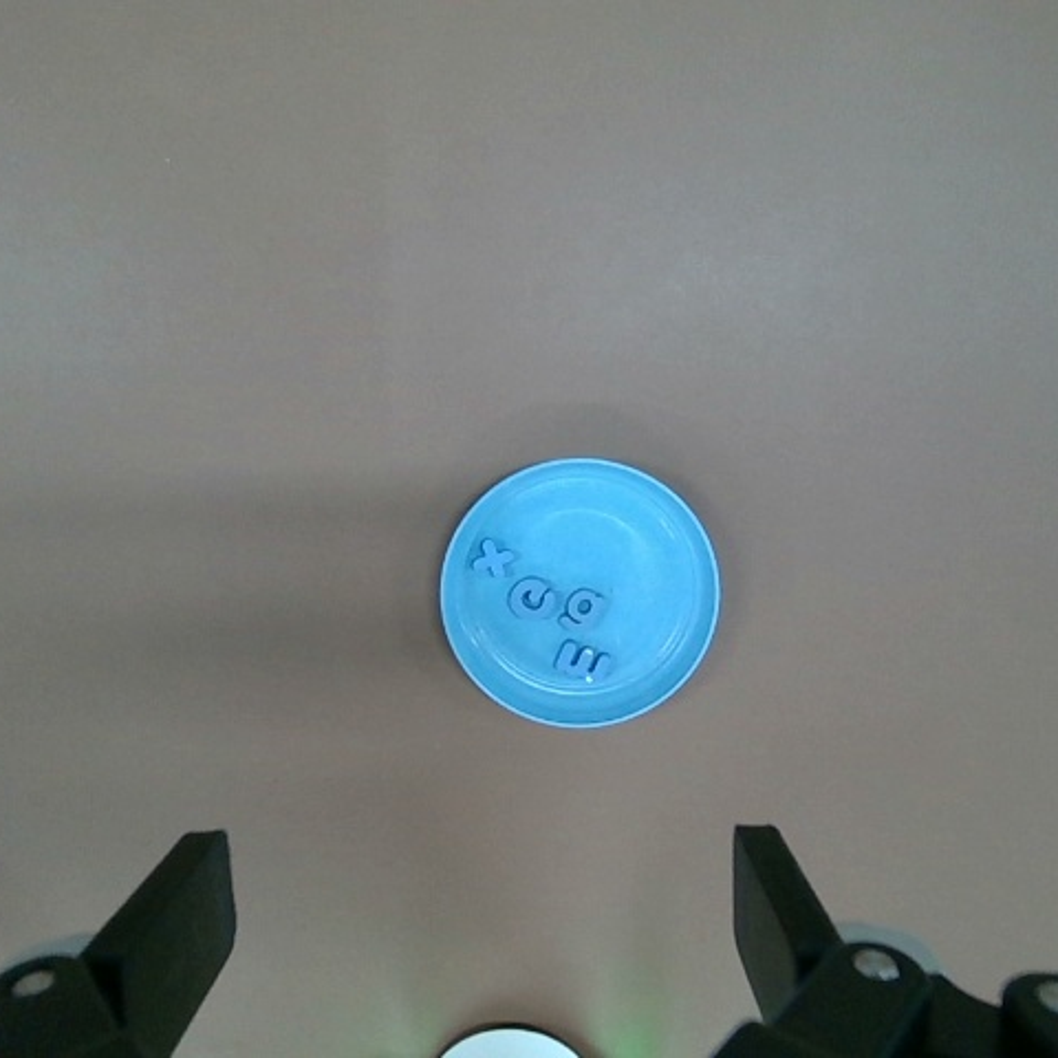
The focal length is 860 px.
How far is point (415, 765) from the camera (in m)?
0.658
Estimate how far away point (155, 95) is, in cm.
57.0
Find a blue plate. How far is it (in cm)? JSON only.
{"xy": [580, 578], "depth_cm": 62.3}
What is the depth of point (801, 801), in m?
0.657
